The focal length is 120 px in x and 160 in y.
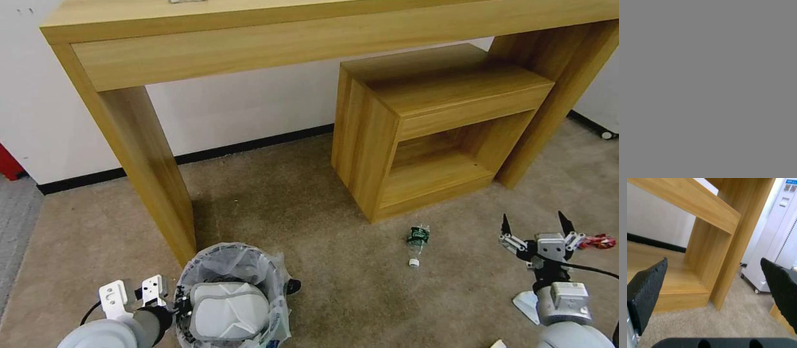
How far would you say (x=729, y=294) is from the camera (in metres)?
1.05

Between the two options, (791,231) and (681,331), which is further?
(791,231)

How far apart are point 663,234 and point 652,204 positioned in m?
0.21

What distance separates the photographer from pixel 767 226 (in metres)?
1.34

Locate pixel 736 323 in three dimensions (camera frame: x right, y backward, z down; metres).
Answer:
(0.167, -0.793, 0.309)

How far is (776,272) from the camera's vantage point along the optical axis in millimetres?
105

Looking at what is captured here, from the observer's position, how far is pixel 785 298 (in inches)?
3.76

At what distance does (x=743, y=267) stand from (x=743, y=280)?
20.63 inches

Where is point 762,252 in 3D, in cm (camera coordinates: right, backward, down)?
(58.5, -136.8, -9.0)

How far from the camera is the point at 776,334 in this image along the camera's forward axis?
3.073 feet

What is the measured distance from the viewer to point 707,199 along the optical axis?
46.9 cm

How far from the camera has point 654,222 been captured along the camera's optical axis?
0.95 meters

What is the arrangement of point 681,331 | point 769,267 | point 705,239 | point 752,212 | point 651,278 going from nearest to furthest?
point 651,278 < point 769,267 < point 681,331 < point 752,212 < point 705,239

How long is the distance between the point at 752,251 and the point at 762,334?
1.38 m

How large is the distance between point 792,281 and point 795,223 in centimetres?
135.0

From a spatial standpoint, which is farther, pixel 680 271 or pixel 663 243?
pixel 663 243

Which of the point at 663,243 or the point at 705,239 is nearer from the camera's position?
the point at 705,239

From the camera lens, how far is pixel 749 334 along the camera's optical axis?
2.526 feet

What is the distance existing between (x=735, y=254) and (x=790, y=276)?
624 mm

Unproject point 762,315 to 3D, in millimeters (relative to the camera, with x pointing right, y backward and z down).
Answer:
(449, -1047, 355)

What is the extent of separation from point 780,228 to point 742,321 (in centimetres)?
87.7

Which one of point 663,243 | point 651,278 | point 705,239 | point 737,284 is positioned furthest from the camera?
point 737,284

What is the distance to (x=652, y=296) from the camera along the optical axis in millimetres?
83
